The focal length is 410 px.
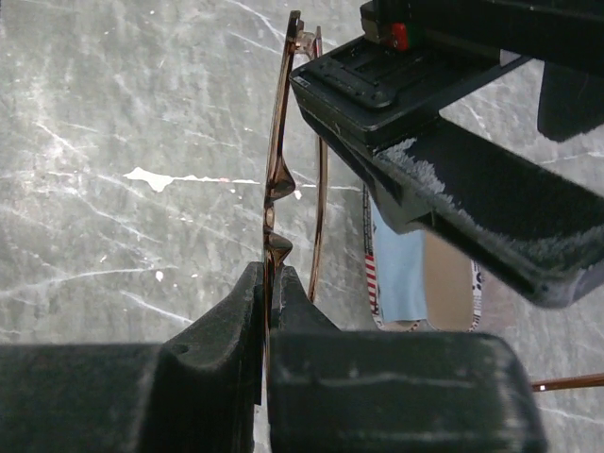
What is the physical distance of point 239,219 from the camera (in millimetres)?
366

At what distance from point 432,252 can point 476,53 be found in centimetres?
29.4

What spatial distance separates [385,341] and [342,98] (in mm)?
91

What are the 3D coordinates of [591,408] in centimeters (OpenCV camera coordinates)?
(32.1, 20.2, 46.0)

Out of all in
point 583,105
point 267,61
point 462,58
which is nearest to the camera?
point 462,58

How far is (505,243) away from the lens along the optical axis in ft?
0.242

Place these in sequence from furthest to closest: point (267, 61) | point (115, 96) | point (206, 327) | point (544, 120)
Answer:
point (267, 61) > point (115, 96) > point (544, 120) > point (206, 327)

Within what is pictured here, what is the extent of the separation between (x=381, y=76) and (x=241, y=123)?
27.8 centimetres

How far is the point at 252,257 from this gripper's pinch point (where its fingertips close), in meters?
0.220

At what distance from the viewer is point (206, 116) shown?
36.6cm

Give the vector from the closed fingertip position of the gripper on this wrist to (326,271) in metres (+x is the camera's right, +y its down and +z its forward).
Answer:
(0.032, 0.024, 0.236)

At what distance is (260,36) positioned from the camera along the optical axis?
15.26 inches

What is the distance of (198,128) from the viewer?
0.363m

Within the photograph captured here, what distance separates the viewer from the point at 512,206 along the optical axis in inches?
3.09

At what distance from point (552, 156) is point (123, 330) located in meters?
0.488

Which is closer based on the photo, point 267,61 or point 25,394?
point 25,394

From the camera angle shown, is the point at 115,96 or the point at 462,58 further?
the point at 115,96

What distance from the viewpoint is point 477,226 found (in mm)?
78

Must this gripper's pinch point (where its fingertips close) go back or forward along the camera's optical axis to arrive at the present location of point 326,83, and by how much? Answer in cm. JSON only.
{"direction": "back", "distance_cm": 2.9}

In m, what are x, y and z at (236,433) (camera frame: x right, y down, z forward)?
(-0.010, 0.032, 0.063)

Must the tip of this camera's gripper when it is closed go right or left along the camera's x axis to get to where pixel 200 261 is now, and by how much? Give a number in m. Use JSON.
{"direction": "left", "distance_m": 0.078}

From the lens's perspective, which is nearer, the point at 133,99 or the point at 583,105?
the point at 583,105

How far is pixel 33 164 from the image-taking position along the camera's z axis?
12.66 inches

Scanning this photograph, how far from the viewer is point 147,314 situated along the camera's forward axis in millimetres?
336

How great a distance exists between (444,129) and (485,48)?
24mm

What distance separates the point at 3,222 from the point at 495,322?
1.432 ft

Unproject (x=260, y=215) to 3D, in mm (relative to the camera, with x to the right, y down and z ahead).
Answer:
(-38, -10, 371)
